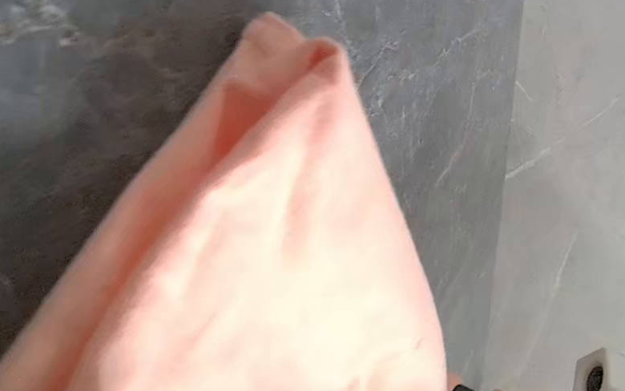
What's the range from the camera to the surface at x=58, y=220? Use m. roughly 0.119 m
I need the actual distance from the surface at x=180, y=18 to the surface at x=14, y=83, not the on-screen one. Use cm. roughly 4.6 cm
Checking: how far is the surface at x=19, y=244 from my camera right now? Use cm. roughly 11.2 cm
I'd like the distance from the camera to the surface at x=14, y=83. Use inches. roughly 4.1 in
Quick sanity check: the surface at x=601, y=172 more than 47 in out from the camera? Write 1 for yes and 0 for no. 0
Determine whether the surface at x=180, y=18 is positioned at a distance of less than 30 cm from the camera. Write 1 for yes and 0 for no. 1
